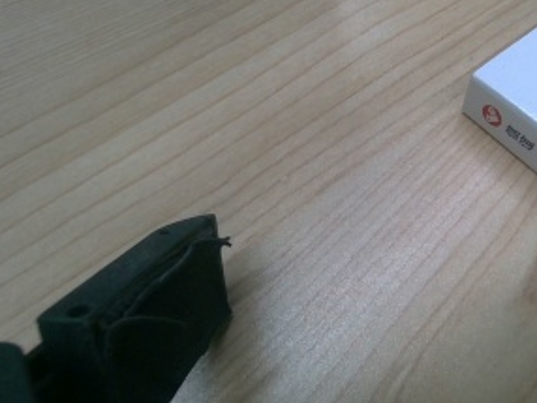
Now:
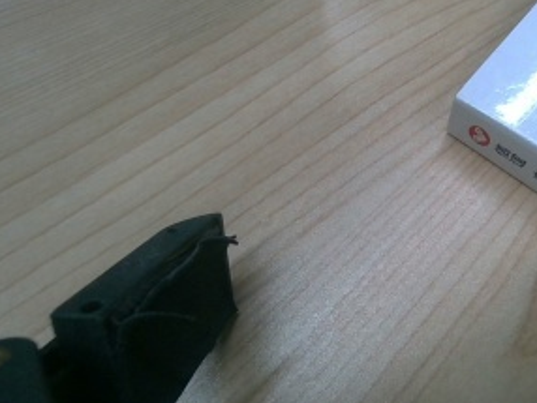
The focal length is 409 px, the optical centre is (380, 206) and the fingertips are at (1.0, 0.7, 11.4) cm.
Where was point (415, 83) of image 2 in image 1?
[427, 53]
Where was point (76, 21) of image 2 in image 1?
out of view
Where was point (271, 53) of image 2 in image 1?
[287, 25]
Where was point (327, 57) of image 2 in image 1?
[341, 28]
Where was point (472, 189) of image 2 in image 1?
[479, 166]
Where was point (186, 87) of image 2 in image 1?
[205, 56]
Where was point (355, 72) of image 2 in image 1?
[369, 42]
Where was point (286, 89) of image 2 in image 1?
[302, 58]
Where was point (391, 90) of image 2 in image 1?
[403, 60]
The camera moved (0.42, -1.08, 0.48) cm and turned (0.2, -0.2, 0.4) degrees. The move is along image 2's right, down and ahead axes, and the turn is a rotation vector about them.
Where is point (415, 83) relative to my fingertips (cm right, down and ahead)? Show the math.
Match in image 1: (427, 53)
Lens distortion: small
Without the rotation = (427, 53) rotated by (-0.2, 0.2, -0.4) degrees = (427, 54)
Shift in y = 54 − 83 = -29 px
Pixels from centre = 54 − 206 = -152 px
Depth = (focal length × move down − pixels from centre × move ahead) / shift = (409 × (-1.08) − (-152) × 0.48) / (-29) = (-441.72 − (-72.96)) / (-29) = -368.76 / (-29) = 12.7 cm
Right of the camera = (x − centre x) × depth / focal length = (415 − 380) × 12.7 / 409 = 1.1 cm
Down from the camera = (y − centre y) × depth / focal length = (83 − 206) × 12.7 / 409 = -3.8 cm
Offset = (right, down, depth) − fingertips = (1.1, -3.8, 12.7) − (1.0, 0.7, 11.4) = (0.1, -4.5, 1.3) cm
Would closing now pinch that exact spot? no
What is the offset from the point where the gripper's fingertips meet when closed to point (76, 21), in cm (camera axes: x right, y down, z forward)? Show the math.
Match in image 1: out of view, so can't triangulate
Depth ≈ 14.1 cm
Right of the camera ≈ -10.6 cm
Down from the camera ≈ -6.5 cm
Offset = (right, down, depth) − fingertips = (-10.6, -6.5, 14.1) − (1.0, 0.7, 11.4) = (-11.6, -7.2, 2.7) cm
Would closing now pinch that exact spot? no
